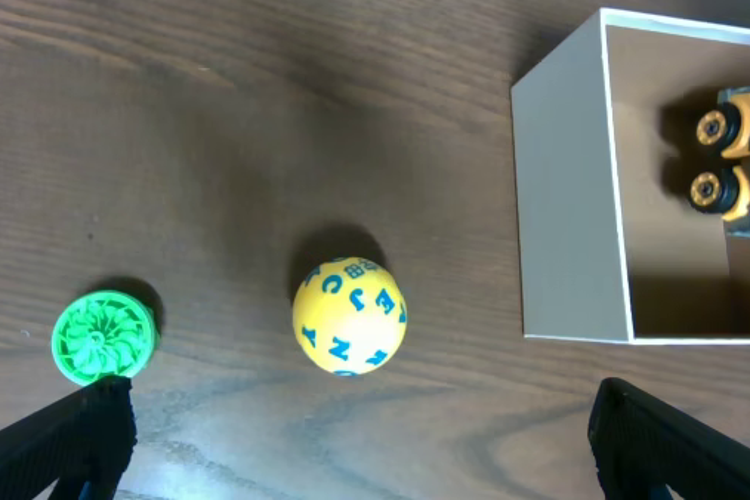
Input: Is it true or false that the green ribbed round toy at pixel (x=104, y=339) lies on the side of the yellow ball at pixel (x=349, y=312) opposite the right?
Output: true
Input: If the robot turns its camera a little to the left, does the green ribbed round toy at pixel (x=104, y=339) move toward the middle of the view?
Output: yes
